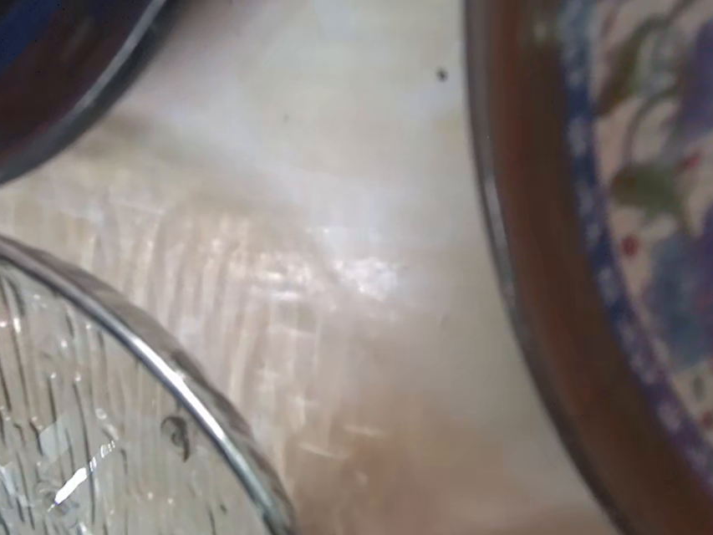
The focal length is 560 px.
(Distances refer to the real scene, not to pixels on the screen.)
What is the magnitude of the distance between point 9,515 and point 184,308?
0.226 ft

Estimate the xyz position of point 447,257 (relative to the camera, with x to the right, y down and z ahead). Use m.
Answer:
(0.011, -0.001, 0.070)

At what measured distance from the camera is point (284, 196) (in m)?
0.074

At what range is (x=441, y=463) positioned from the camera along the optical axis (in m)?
0.081

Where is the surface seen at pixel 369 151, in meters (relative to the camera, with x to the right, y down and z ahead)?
(0.001, -0.013, 0.068)

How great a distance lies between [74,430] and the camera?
96 millimetres

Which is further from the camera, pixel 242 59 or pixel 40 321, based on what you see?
pixel 40 321

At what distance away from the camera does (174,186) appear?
0.079 m

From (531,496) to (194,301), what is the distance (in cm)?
5.5

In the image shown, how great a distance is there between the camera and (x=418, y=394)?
0.078 m

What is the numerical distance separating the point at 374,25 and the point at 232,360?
1.97 inches

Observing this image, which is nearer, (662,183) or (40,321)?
(662,183)

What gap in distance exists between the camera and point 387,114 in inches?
2.60

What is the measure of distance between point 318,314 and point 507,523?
39 mm

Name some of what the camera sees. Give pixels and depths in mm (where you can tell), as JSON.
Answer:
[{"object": "clear plate", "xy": [7, 435]}, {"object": "patterned plate", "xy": [704, 278], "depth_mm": 54}]

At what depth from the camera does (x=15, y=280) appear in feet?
0.297

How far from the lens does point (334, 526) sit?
0.093 m

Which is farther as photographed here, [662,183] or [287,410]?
[287,410]
